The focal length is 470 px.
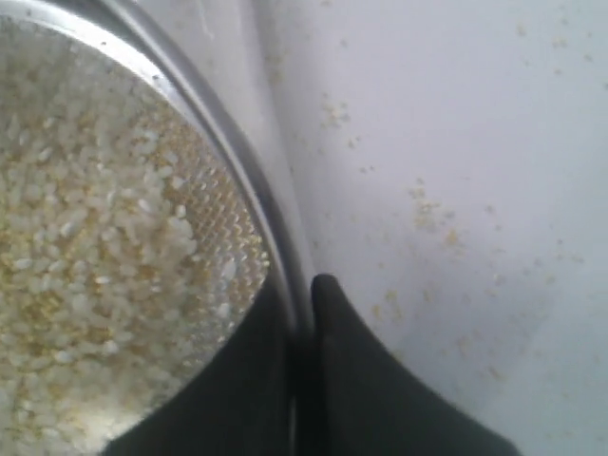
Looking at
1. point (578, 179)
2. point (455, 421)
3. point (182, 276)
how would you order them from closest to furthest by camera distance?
point (455, 421), point (182, 276), point (578, 179)

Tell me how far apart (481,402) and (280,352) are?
12.2 cm

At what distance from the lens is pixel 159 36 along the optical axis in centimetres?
17.2

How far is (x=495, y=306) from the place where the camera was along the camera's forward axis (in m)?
0.175

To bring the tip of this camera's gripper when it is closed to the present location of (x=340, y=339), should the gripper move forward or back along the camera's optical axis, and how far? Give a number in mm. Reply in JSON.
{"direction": "back", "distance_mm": 26}

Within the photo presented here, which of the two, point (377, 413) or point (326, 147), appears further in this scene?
point (326, 147)

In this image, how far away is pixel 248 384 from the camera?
3.04 inches

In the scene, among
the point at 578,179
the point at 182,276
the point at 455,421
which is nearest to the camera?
the point at 455,421

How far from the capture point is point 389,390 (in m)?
0.077

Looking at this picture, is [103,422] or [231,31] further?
[231,31]

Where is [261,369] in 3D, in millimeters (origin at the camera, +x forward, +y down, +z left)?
(83, 28, 7)

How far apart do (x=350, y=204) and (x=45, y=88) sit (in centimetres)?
10.7

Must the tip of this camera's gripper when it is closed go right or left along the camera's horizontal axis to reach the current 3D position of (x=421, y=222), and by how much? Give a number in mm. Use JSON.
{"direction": "right", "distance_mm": 45}

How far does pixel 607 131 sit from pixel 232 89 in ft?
0.434

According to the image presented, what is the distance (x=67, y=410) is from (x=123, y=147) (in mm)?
83

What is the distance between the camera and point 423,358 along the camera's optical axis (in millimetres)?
181

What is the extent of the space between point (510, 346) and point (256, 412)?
0.138 meters

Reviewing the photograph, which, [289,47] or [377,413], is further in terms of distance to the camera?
[289,47]

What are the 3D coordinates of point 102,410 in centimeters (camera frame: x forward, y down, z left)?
(14.5, 6.2, 6.2)

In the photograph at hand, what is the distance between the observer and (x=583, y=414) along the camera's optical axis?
17.6 cm

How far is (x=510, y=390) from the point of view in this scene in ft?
0.584

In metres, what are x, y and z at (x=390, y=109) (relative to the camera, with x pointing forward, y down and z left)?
(0.171, -0.036, -0.032)

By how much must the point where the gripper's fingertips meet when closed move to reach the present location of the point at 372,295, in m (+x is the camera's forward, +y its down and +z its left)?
(0.060, 0.002, -0.027)

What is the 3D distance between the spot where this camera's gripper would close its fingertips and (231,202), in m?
0.043

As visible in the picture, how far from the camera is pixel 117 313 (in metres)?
0.142

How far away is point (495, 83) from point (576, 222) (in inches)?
2.26

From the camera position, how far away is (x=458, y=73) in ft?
0.546
